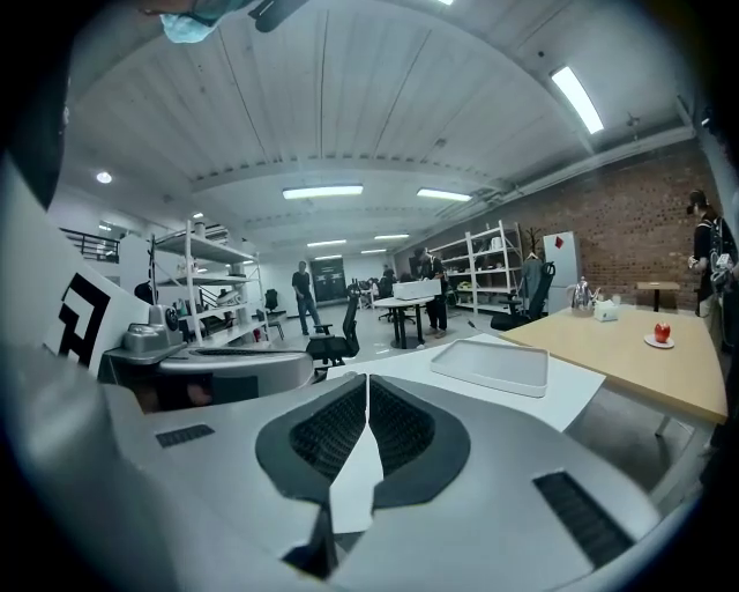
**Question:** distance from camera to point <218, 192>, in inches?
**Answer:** 79.3 inches.

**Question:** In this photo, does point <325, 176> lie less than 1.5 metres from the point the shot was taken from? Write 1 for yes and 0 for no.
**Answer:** 0

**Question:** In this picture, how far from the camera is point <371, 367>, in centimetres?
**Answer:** It's roughly 66.9 centimetres from the lens.

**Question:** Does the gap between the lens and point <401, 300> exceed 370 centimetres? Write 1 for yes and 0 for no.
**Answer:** 0

